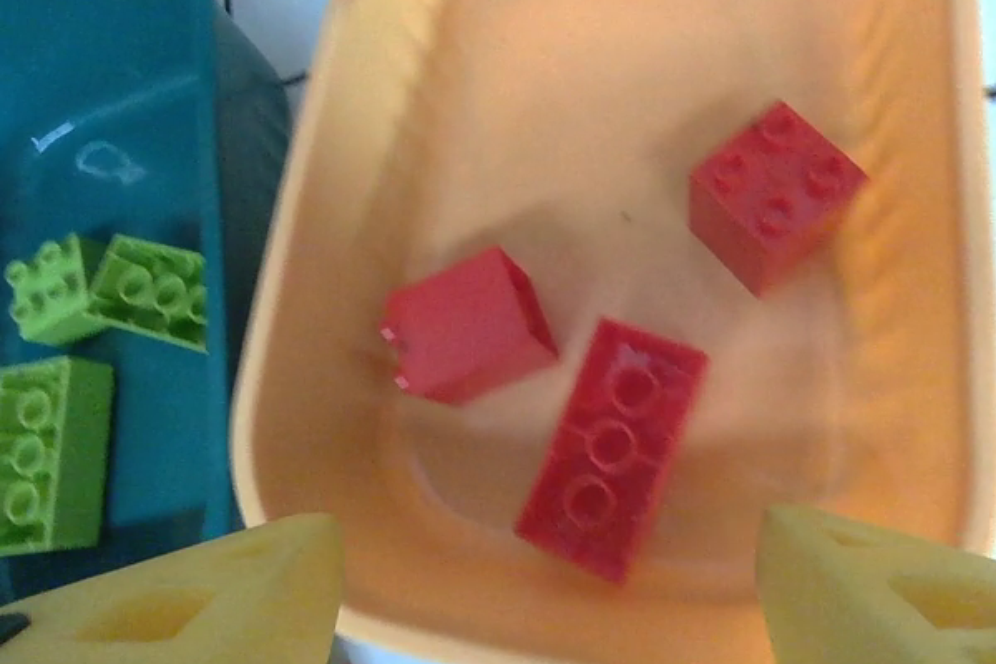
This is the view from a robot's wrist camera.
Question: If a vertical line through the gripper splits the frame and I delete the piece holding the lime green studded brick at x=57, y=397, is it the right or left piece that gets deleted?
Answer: left

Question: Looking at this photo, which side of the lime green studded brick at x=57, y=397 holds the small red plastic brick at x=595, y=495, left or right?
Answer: right

